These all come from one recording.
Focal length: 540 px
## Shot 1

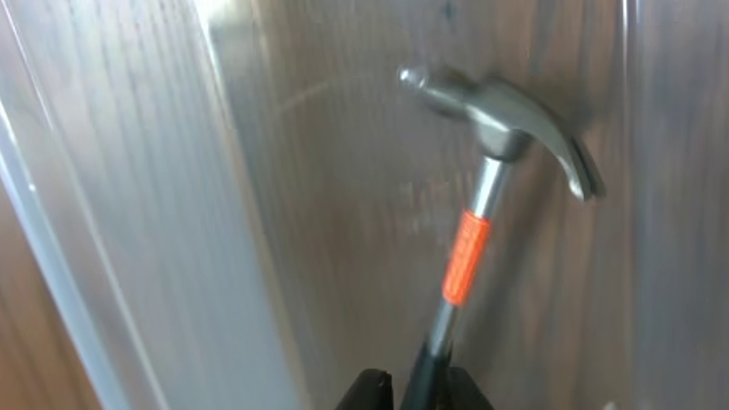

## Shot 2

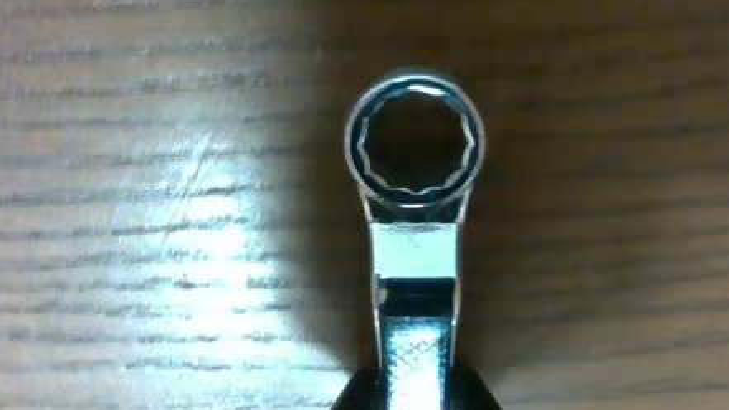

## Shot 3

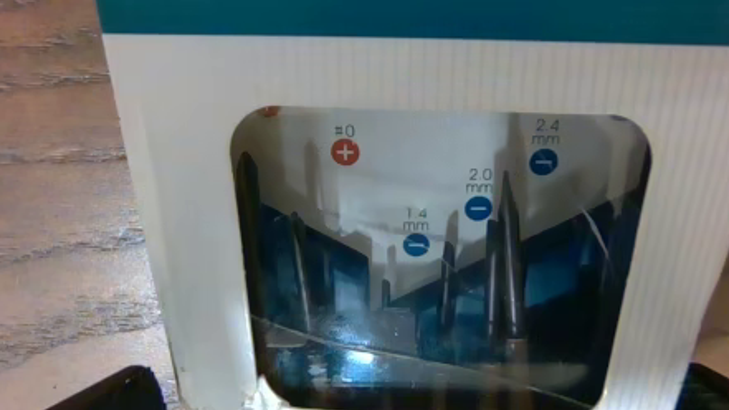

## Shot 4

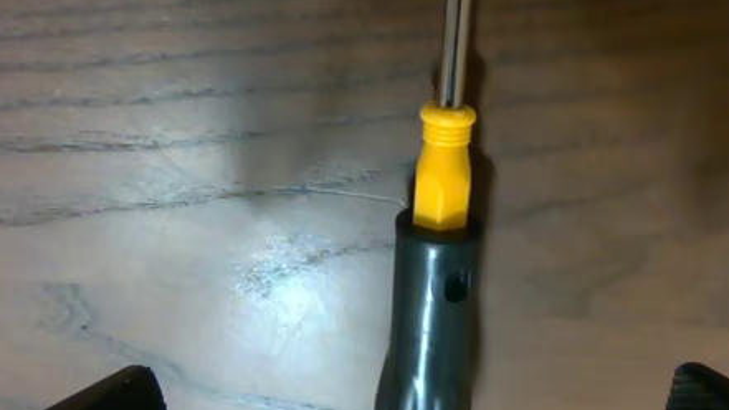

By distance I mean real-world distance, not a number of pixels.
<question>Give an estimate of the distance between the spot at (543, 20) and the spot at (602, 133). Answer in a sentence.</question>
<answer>My estimate is 26 mm.</answer>
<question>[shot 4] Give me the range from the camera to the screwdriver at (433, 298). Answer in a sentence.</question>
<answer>I'd estimate 108 mm.</answer>
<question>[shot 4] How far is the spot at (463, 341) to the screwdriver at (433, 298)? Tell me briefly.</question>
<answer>About 15 mm.</answer>
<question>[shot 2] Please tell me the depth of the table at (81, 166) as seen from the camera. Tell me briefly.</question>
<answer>Estimated at 83 mm.</answer>
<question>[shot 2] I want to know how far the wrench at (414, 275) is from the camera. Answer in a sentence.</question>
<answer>The wrench at (414, 275) sits about 73 mm away.</answer>
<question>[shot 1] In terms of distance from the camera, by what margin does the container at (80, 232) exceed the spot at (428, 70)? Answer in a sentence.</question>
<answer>Depth difference is 54 mm.</answer>
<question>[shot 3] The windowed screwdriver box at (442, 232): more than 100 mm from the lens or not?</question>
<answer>No.</answer>
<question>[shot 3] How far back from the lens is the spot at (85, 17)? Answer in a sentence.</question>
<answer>The spot at (85, 17) sits about 81 mm away.</answer>
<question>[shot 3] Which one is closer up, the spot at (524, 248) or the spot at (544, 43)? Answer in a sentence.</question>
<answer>The spot at (544, 43) is closest.</answer>
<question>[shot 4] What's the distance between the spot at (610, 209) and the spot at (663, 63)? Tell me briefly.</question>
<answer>roughly 32 mm</answer>
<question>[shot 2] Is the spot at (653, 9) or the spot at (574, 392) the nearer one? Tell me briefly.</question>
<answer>The spot at (653, 9), I think.</answer>
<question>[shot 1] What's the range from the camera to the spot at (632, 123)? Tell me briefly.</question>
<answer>Roughly 203 mm.</answer>
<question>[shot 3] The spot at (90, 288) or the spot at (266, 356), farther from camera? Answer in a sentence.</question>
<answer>That's the spot at (90, 288).</answer>
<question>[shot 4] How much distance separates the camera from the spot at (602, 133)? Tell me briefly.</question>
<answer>About 106 mm.</answer>
